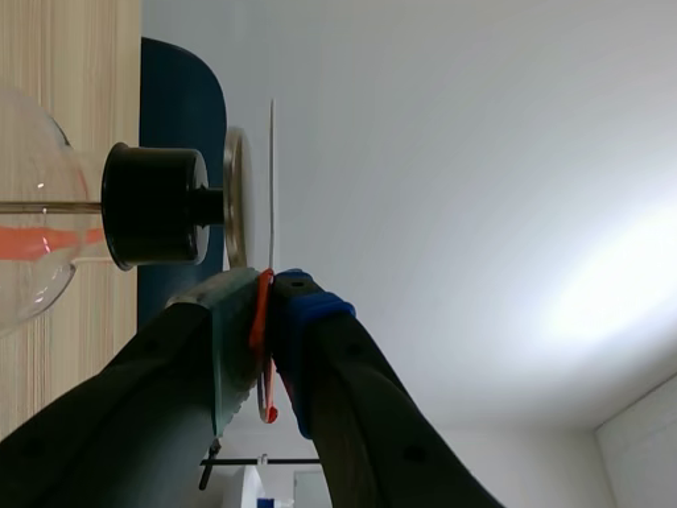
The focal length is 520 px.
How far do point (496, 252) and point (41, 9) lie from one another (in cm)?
132.1

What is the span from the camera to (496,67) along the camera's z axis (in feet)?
3.394

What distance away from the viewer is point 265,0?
915 mm

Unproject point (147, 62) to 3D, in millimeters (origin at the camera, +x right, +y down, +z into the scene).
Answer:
(-222, -222, 596)

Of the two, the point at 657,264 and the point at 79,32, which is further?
the point at 657,264

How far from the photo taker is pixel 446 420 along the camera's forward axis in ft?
7.962

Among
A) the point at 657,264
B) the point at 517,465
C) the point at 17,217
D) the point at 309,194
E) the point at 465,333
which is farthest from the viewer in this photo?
the point at 517,465

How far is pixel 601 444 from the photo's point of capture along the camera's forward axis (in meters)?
2.503

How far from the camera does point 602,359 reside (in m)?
1.990

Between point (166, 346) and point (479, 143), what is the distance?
1172 mm

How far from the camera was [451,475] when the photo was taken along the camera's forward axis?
2.49 inches

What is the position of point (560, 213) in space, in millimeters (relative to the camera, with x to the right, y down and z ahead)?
(571, -105, 1359)

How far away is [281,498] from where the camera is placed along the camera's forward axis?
2354 millimetres

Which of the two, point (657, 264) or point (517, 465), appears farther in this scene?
point (517, 465)

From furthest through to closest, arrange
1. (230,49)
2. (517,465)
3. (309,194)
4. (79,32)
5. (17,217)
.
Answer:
1. (517,465)
2. (309,194)
3. (230,49)
4. (79,32)
5. (17,217)

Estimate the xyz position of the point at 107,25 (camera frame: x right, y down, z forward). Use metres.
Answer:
(-0.208, -0.205, 0.459)

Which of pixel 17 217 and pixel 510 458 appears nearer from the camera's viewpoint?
pixel 17 217

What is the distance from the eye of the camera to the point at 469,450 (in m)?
2.498

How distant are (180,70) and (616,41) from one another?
2.726ft

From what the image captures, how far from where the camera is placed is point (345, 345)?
0.094 meters

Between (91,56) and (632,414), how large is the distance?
2581mm

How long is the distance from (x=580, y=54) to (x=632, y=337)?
122.5 cm

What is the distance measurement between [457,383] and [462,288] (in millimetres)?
674
